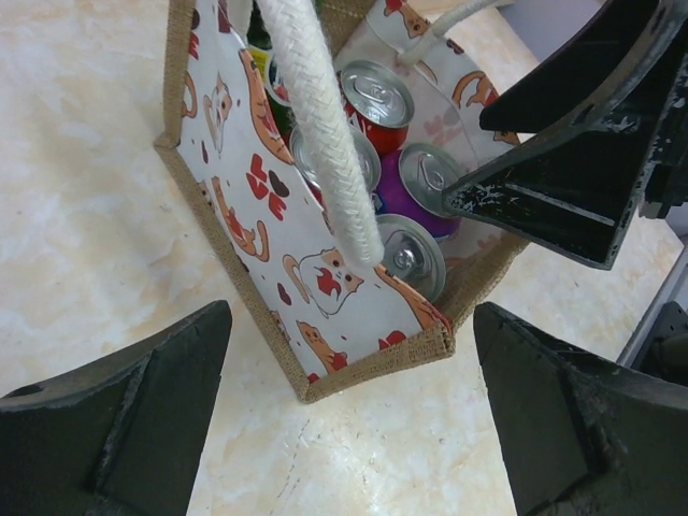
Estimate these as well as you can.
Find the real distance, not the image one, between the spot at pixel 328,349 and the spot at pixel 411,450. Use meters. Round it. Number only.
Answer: 0.12
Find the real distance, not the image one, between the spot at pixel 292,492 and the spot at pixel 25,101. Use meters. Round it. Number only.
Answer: 0.31
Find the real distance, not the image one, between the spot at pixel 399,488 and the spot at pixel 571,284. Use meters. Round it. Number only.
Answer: 0.31
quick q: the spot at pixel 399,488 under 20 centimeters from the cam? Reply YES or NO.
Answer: NO.
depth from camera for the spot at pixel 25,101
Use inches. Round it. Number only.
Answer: 11
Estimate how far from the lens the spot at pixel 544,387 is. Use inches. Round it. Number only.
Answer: 4
